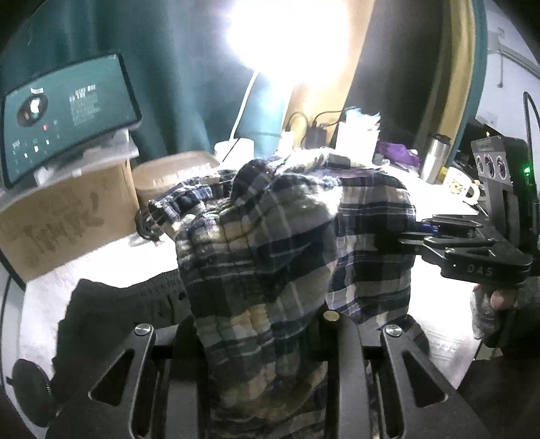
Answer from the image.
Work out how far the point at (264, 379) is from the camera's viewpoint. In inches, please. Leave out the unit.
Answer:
2.6
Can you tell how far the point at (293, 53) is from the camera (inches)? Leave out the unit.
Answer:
9.8
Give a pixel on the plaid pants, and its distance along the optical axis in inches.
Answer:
(270, 242), 2.8 inches
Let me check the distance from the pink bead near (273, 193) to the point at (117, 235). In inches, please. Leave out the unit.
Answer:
not in this picture
